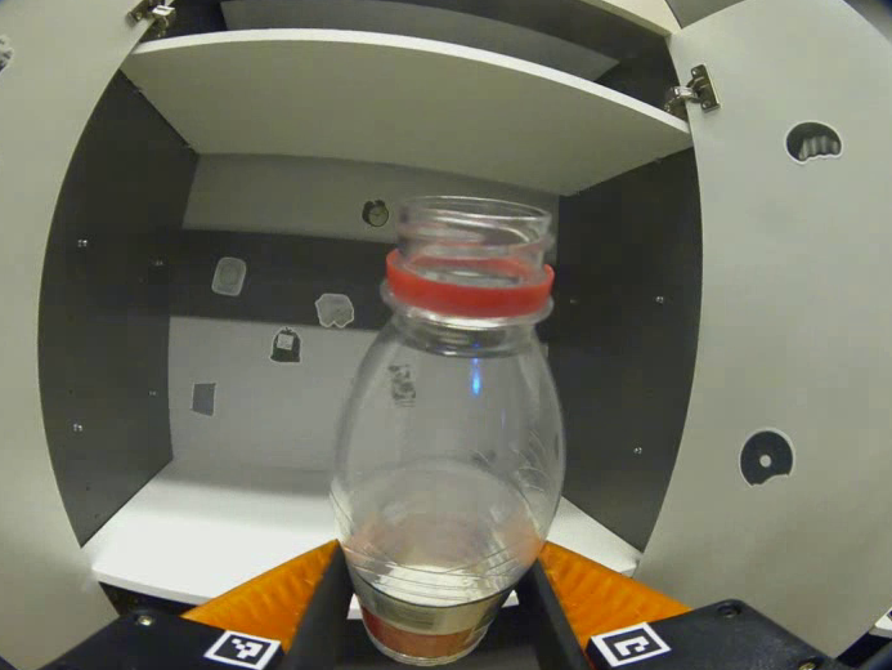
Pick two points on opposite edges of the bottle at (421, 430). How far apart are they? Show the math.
Real size ≈ 5.5 cm
Opposite edges: (339, 423), (563, 444)
Apparent size = √((563 − 339)² + (444 − 423)²) = 225 px
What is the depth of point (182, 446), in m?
0.44
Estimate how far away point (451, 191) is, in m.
0.51
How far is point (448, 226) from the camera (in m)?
0.08
